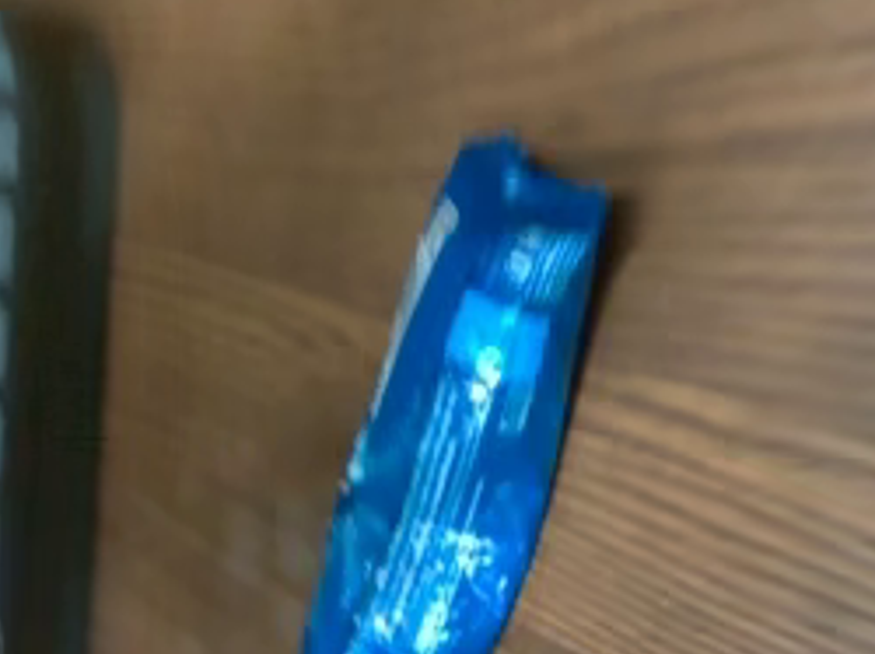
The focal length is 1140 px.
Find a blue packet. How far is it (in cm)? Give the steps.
Location: (449, 473)
Edges: (355, 454), (542, 513)
Apparent span = sqrt((542 - 355)^2 + (513 - 454)^2) = 196 px
Physical span: about 5.0 cm
Depth = focal length * physical span / apparent span = 1140 * 5.0 / 196 = 29.1 cm
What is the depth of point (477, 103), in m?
0.309
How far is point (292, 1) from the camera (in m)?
0.365
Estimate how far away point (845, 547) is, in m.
0.236
